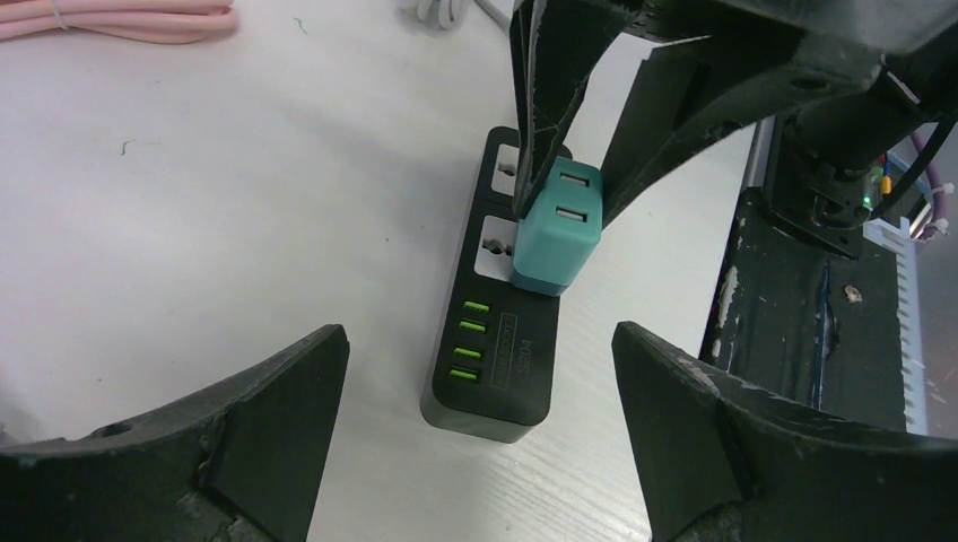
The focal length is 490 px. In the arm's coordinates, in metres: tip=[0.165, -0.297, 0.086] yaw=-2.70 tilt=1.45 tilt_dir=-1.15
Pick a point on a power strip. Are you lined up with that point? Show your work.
Power strip: pixel (487, 394)
Going straight down, the gripper lands at: (456, 386)
Error right in the image ≈ 0.013 m
Error up in the image ≈ -0.002 m
Image right, in the arm's axes = (cos(yaw), sin(yaw)) = (cos(-2.70), sin(-2.70)) = (-0.904, -0.427)
Image up, in the arm's axes = (-sin(yaw), cos(yaw)) = (0.427, -0.904)
Move = error right * image right + error up * image up = 0.013 * (-0.904, -0.427) + (-0.002) * (0.427, -0.904) = (-0.013, -0.004) m
New position = tip + move = (0.165, -0.297) + (-0.013, -0.004) = (0.152, -0.301) m
Length of the move = sqrt((-0.013)^2 + (-0.004)^2) = 0.014 m
Lined up (within 0.02 m)? 0.014 < 0.02, so yes
